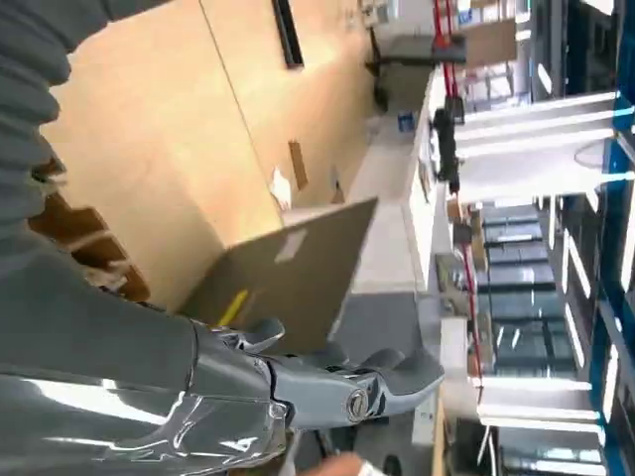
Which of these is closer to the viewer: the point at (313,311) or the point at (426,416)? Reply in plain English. The point at (313,311), by the look of it.
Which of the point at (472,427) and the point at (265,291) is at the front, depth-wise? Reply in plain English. The point at (265,291).
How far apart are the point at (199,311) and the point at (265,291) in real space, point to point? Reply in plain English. approx 0.096 m
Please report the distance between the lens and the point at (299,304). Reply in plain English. Somewhere near 0.417 m.
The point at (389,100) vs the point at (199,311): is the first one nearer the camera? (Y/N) N
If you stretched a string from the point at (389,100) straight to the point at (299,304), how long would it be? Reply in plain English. Roughly 1.425 m.
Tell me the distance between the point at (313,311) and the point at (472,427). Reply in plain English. About 3.263 m apart.
